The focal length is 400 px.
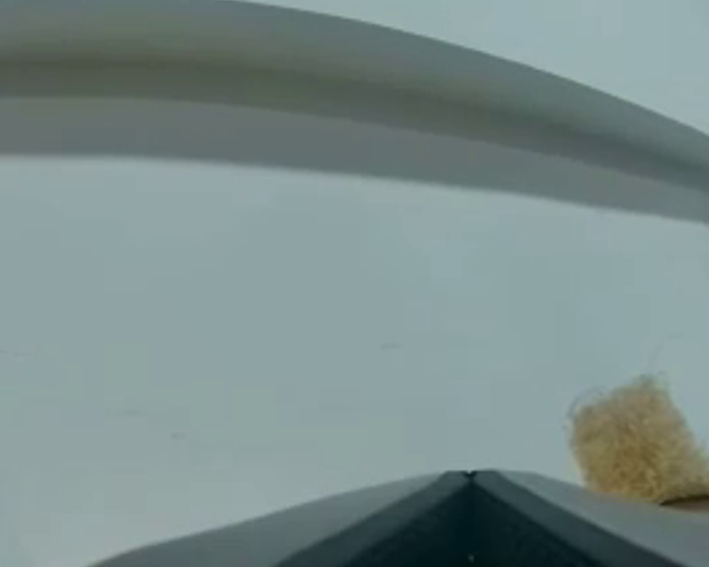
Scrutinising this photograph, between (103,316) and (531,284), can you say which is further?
(531,284)

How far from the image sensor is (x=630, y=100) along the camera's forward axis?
566 millimetres

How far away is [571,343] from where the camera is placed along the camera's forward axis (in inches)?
25.89

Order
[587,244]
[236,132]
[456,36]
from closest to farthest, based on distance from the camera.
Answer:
[456,36] < [236,132] < [587,244]

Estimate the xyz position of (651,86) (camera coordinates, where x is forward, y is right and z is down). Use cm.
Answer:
(58.6, 55.2, -38.4)

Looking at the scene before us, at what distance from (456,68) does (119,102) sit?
510 millimetres

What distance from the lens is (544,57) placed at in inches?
21.06

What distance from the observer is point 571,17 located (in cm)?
56.0

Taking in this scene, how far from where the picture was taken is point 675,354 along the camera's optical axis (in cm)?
70.9

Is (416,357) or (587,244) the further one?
(587,244)

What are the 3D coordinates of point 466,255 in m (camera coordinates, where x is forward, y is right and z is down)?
(0.637, 0.181, -0.045)

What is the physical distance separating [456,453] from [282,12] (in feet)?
2.23

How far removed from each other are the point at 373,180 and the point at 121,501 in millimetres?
587

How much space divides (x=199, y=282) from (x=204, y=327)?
2.43 inches

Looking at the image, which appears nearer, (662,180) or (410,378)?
(410,378)

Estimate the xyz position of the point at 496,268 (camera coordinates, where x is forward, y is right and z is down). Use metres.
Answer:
(0.646, 0.235, -0.024)

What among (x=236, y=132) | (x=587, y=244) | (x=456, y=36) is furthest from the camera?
(x=587, y=244)

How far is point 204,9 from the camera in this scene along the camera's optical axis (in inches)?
18.44

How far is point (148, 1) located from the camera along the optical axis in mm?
448

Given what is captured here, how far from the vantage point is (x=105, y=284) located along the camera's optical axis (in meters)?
0.54

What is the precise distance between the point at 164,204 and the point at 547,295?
629 millimetres

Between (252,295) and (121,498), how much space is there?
33.7 centimetres

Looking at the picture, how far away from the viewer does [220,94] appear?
23.10 inches
